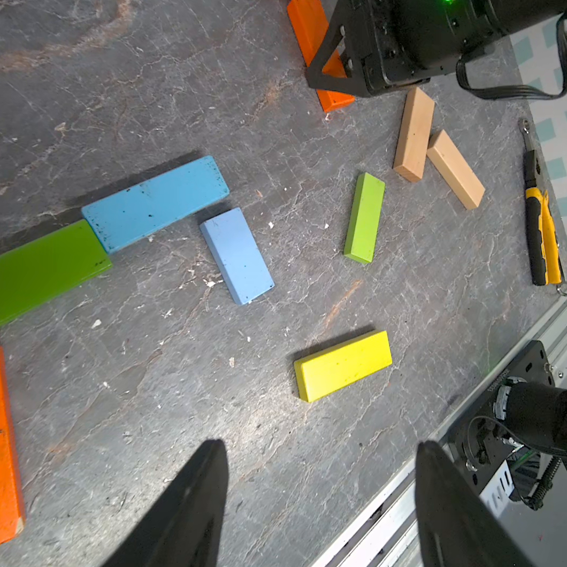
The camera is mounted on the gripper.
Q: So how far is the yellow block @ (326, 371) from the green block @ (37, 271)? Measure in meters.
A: ~0.195 meters
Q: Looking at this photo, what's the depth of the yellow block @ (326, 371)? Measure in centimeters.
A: ~27.9 centimeters
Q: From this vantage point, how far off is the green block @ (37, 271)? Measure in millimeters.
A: ~191 millimeters
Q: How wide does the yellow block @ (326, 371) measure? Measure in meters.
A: ~0.032 meters
